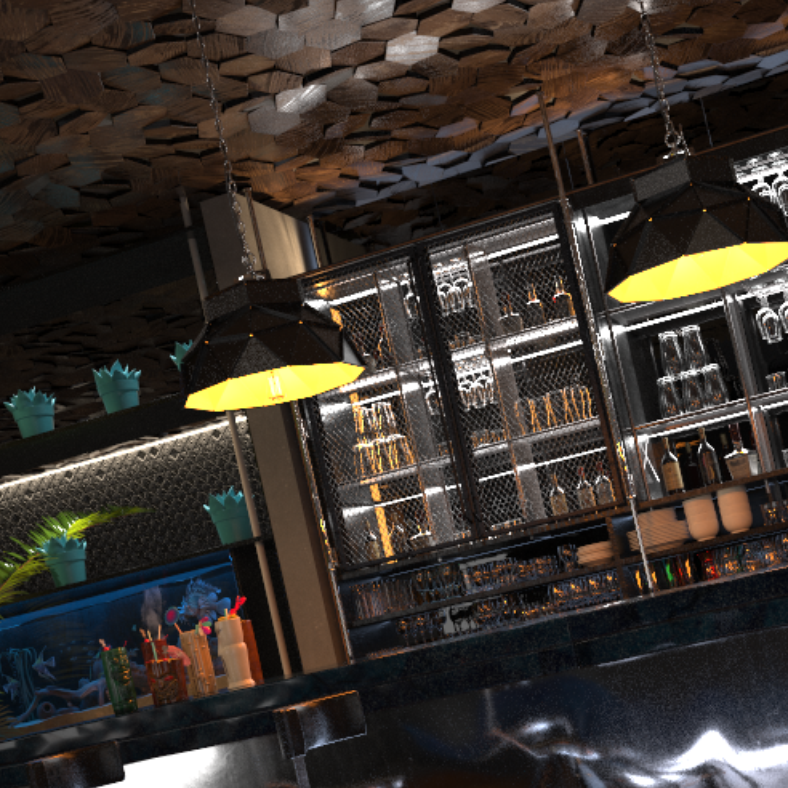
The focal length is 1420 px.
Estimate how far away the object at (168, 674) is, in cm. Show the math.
Endpoints: (149, 644), (156, 706)
Physical size ≈ 19.0 cm
Apparent size = sqrt((156 - 149)^2 + (706 - 644)^2) = 62 px
Distance = focal length * physical size / apparent size = 1420 * 19.0 / 62 = 435.2 cm
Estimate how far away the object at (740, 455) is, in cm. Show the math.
Endpoints: (730, 424), (748, 477)
Physical size ≈ 26.9 cm
Apparent size = sqrt((748 - 730)^2 + (477 - 424)^2) = 56 px
Distance = focal length * physical size / apparent size = 1420 * 26.9 / 56 = 682.1 cm
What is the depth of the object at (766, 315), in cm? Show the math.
Endpoints: (763, 292), (770, 344)
Physical size ≈ 24.4 cm
Apparent size = sqrt((770 - 763)^2 + (344 - 292)^2) = 52 px
Distance = focal length * physical size / apparent size = 1420 * 24.4 / 52 = 666.3 cm
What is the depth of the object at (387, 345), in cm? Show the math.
Endpoints: (381, 320), (381, 369)
Physical size ≈ 25.3 cm
Apparent size = 369 - 320 = 49 px
Distance = focal length * physical size / apparent size = 1420 * 25.3 / 49 = 733.2 cm
